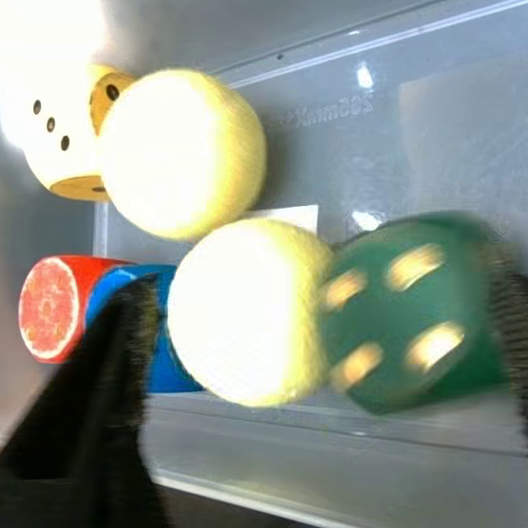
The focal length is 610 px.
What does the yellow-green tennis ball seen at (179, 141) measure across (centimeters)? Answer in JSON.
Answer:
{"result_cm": 6.2}
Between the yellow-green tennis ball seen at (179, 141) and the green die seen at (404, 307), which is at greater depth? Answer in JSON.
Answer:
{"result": "yellow-green tennis ball"}
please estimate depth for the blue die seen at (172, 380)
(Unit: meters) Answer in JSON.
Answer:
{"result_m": 0.232}
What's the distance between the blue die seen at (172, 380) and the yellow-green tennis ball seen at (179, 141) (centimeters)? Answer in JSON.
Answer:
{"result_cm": 8.8}
